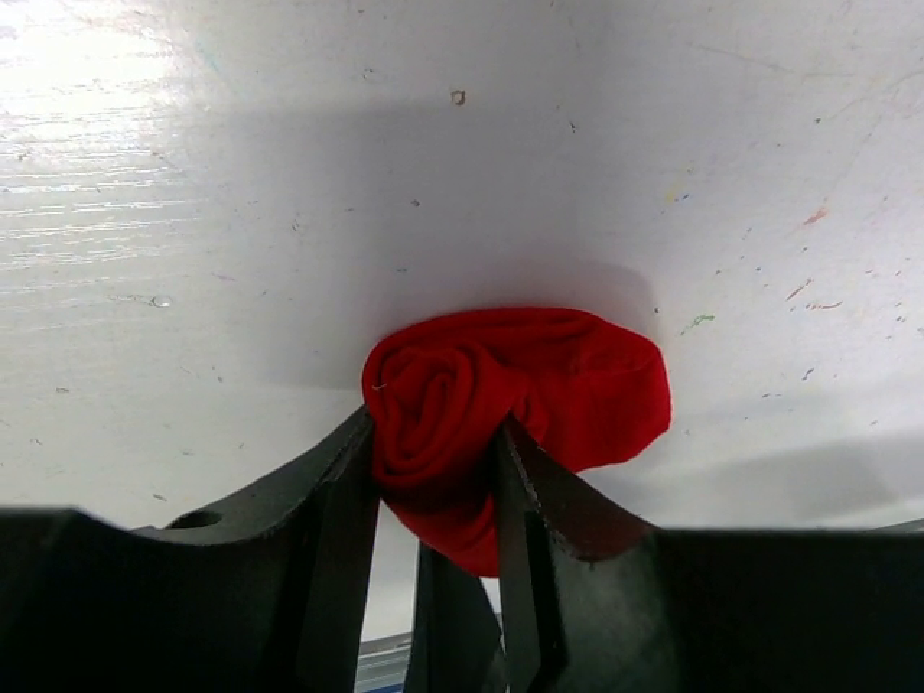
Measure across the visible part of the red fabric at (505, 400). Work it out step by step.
Physical size ≈ 7.3 cm
Edge pixels: (387, 501), (602, 319)
Apparent size = √((602 - 387)² + (501 - 319)²) = 282 px
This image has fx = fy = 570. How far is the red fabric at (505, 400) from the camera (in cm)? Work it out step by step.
Distance = focal length · physical size / apparent size = 570 · 7.3 / 282 = 14.8 cm
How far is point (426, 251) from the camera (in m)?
0.13
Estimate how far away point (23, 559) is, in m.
0.03
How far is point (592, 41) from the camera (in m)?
0.10
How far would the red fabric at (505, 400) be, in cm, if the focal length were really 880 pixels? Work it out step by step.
Distance = focal length · physical size / apparent size = 880 · 7.3 / 282 = 22.8 cm
